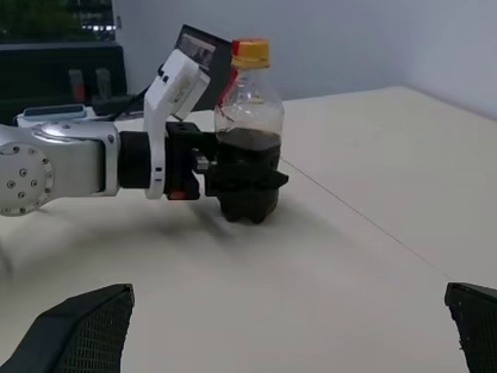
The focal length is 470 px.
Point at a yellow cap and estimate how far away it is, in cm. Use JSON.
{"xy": [250, 50], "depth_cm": 37.4}
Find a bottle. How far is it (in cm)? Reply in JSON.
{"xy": [250, 107], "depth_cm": 38.5}
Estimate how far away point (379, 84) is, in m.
0.893
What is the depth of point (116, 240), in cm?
39.7
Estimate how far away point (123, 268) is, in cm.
36.6
